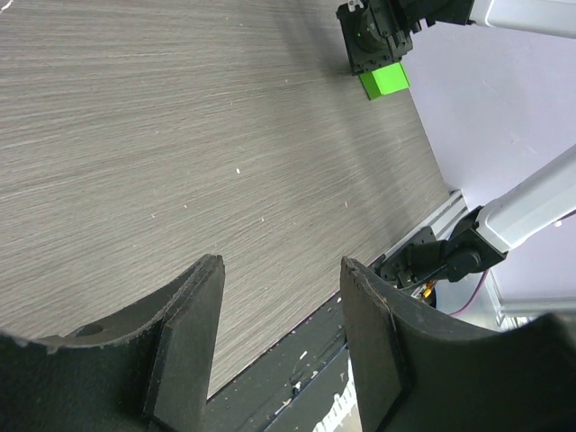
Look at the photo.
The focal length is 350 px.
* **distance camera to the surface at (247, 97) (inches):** 17
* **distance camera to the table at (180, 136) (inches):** 14
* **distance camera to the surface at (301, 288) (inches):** 17
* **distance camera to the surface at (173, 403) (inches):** 3
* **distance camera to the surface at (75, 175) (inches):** 11
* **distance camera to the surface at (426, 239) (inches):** 25
